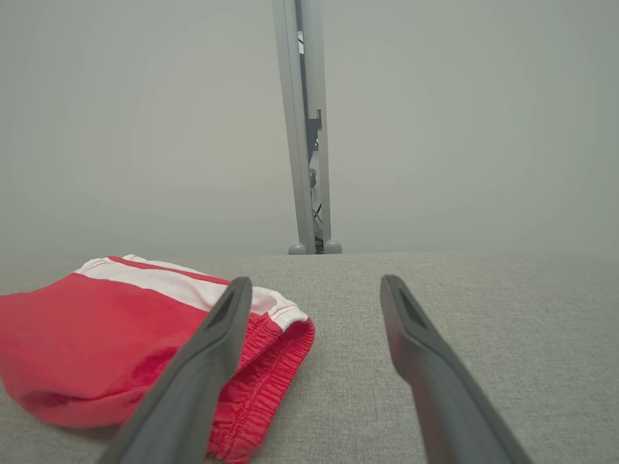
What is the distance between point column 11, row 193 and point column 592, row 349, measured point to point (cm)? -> About 98.2cm.
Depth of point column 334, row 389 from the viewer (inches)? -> About 7.7in.
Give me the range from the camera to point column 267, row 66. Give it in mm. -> About 562mm.
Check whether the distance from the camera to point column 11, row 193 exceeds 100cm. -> No.
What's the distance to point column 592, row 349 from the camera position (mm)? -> About 217mm.
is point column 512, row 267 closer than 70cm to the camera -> Yes.
